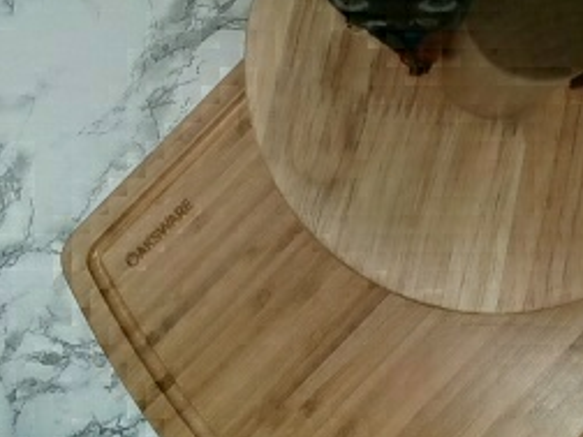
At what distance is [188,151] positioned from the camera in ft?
1.39

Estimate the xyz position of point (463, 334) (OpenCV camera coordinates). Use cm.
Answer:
(8.8, 5.9, 35.9)

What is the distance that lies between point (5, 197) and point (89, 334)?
0.360 ft

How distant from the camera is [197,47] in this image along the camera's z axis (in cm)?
45.5

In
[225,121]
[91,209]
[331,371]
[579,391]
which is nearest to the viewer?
[579,391]

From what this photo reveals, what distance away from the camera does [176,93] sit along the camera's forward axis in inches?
17.85

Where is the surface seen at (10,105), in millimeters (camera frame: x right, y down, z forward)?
(-184, -75, 492)

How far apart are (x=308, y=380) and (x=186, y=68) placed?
209 mm

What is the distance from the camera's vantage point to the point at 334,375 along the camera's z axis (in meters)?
0.38

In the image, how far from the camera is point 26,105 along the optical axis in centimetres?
48.8

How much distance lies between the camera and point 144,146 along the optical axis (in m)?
0.45

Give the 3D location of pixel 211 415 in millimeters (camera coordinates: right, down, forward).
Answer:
(-42, 104, 391)

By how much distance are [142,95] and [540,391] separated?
0.966ft

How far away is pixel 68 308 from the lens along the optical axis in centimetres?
44.9

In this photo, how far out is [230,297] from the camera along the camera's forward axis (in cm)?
39.9

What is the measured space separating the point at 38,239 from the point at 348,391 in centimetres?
22.1

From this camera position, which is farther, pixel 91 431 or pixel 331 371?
pixel 91 431

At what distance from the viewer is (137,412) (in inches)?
16.61

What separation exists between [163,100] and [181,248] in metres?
0.10

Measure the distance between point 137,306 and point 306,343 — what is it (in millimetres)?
100

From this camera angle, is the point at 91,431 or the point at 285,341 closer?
the point at 285,341

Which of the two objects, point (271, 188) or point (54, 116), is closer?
point (271, 188)

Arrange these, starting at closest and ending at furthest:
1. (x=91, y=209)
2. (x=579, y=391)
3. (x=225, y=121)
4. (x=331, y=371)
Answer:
(x=579, y=391) → (x=331, y=371) → (x=225, y=121) → (x=91, y=209)
